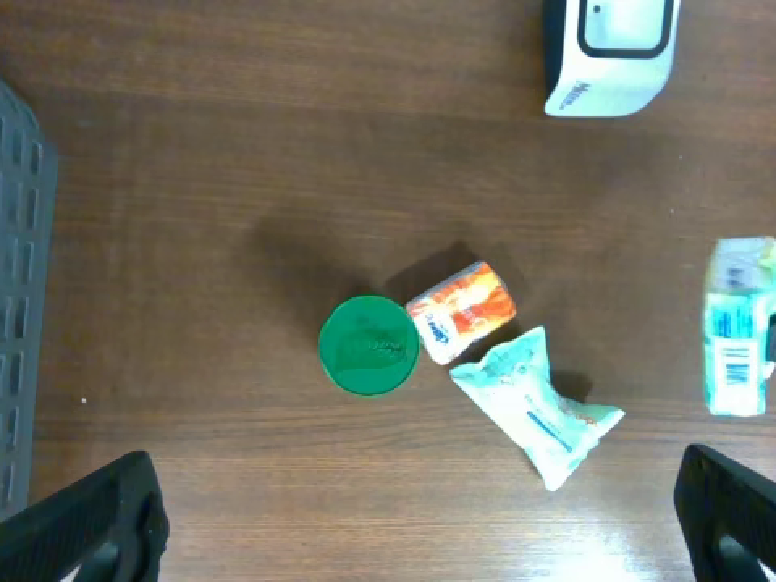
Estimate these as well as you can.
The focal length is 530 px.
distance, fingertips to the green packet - 0.200 metres.
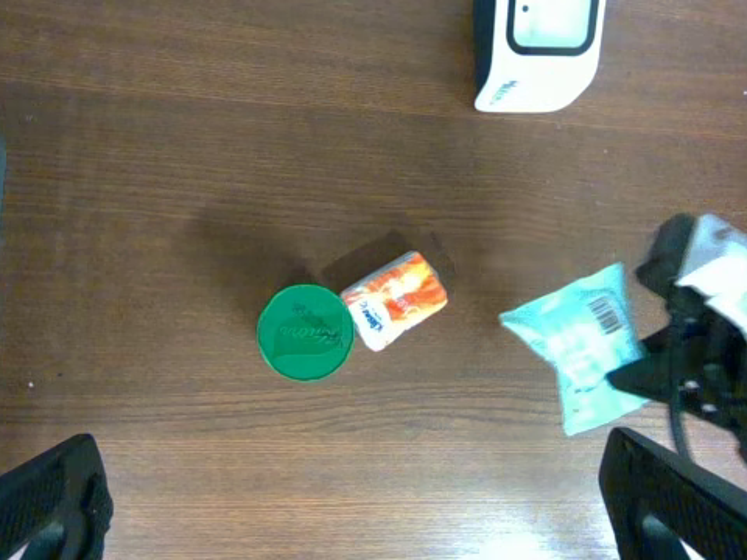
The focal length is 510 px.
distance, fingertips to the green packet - 0.284 metres.
